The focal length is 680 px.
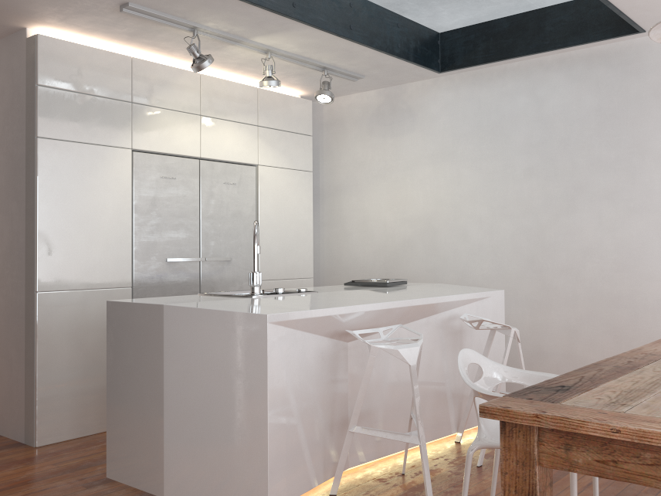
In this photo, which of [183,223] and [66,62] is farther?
[183,223]

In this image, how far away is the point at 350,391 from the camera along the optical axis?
3.44 m

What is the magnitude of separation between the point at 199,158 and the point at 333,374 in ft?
7.76

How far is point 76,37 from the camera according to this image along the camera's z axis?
439cm

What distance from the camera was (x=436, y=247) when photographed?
17.7 feet

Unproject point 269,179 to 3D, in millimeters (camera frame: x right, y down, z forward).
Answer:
(-492, -550, 5521)

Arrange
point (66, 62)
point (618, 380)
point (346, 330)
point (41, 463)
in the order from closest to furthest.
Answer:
point (618, 380) → point (346, 330) → point (41, 463) → point (66, 62)

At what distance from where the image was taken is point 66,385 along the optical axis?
423cm

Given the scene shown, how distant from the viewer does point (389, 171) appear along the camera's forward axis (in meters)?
5.68

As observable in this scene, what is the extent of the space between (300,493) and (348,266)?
3.08 meters

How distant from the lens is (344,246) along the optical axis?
601 cm

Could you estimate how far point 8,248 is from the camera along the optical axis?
4335 mm

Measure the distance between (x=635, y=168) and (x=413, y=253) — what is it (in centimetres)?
184

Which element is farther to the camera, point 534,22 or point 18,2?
point 534,22

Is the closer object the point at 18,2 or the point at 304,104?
the point at 18,2

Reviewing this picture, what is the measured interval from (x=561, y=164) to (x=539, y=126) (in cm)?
33

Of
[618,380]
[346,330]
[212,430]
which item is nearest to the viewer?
[618,380]

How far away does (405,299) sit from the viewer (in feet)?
12.0

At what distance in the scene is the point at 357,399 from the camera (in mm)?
3127

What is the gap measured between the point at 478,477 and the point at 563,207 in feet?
6.94

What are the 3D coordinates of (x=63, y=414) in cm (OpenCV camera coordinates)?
(-161, 100, 422)

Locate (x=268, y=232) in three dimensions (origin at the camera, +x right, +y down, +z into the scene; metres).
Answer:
(-0.50, -0.12, 5.51)

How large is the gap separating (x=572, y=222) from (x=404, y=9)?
188 centimetres
